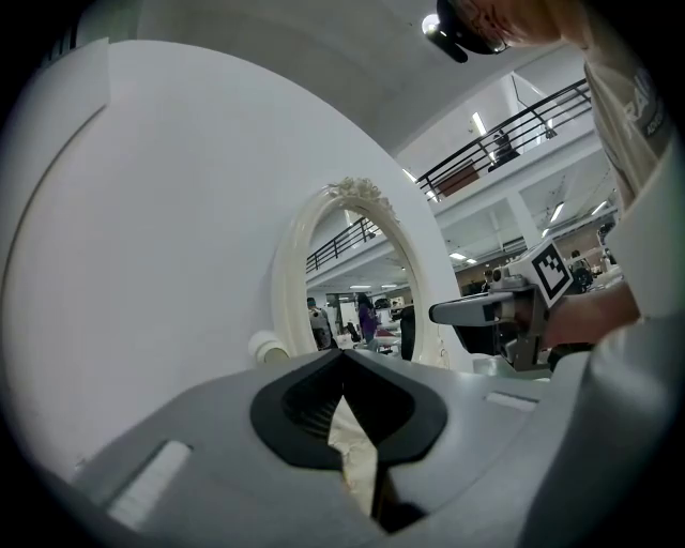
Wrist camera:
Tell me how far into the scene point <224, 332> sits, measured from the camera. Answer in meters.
It's roughly 0.219 meters from the lens.
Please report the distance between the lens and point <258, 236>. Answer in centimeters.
30.6 centimeters or so.
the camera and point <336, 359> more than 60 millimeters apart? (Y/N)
Y
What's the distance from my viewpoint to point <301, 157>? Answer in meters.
I'd say 0.457 meters.
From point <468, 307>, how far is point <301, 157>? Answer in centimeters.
Somewhere around 58.4 centimeters.
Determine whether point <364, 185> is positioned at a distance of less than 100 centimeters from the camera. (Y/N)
Y
